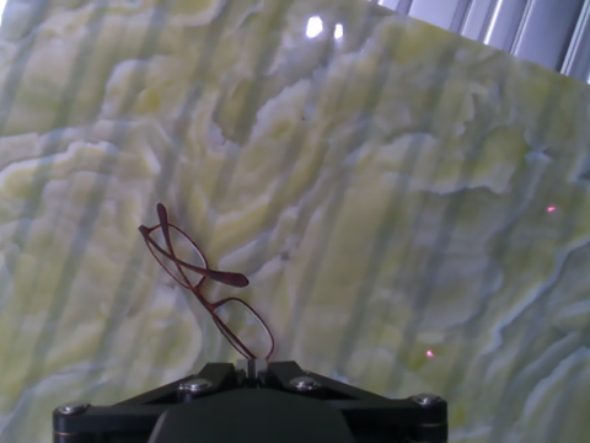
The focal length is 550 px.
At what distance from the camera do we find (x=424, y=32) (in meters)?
0.398

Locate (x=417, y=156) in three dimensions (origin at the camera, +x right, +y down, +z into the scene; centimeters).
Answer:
(8.6, -4.6, 39.8)

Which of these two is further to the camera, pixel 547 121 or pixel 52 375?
pixel 547 121

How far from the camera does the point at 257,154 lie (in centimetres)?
38.9

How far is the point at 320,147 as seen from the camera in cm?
39.3

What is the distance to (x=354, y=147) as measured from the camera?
395 mm

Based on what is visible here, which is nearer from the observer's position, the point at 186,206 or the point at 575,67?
the point at 186,206

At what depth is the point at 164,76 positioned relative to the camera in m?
0.382

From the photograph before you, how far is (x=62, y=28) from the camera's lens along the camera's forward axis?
1.235ft

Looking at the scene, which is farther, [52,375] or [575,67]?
[575,67]

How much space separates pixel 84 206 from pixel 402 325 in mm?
239

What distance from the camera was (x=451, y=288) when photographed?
40.2 centimetres

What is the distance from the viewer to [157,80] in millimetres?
382

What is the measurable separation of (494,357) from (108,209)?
0.955ft

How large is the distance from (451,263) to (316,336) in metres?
0.109

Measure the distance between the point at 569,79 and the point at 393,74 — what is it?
0.125 m

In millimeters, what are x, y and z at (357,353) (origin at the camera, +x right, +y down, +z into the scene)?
(44, 93, 397)

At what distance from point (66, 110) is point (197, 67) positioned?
9.5 cm

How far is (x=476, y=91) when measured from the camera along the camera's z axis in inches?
15.80

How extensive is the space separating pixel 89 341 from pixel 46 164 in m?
0.127

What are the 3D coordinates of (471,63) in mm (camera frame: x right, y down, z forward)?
(124, -112, 401)
